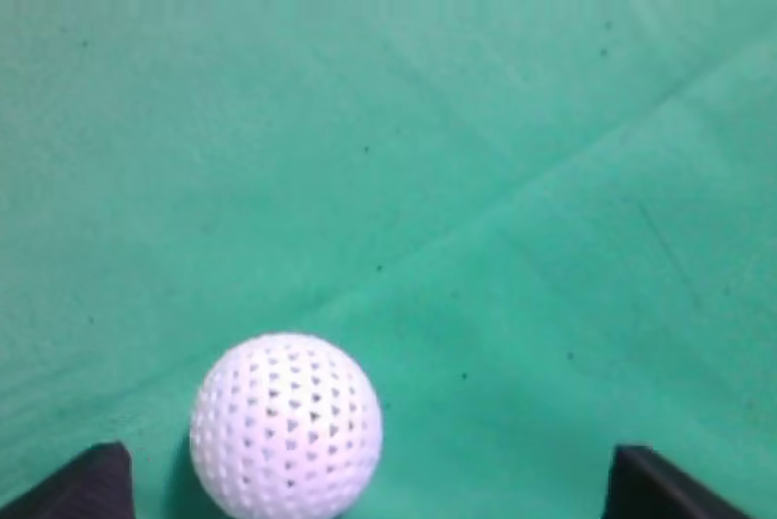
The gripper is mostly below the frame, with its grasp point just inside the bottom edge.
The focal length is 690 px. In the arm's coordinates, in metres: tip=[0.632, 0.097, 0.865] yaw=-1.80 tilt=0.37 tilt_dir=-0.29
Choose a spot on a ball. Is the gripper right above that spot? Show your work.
Ball: at (287, 432)
Spot straight below the gripper: (365, 443)
Error right in the image ≈ -0.016 m
Error up in the image ≈ 0.010 m
Image right, in the arm's axes = (cos(yaw), sin(yaw)) = (cos(-1.80), sin(-1.80)) = (-0.227, -0.974)
Image up, in the arm's axes = (-sin(yaw), cos(yaw)) = (0.974, -0.227)
Move = error right * image right + error up * image up = -0.016 * (-0.227, -0.974) + 0.010 * (0.974, -0.227) = (0.013, 0.013) m
Goal = tip + move = (0.632, 0.097) + (0.013, 0.013) = (0.645, 0.110) m
Distance to move = sqrt(0.013^2 + 0.013^2) = 0.018 m
Lined up (within 0.02 m)? 0.018 < 0.02, so yes
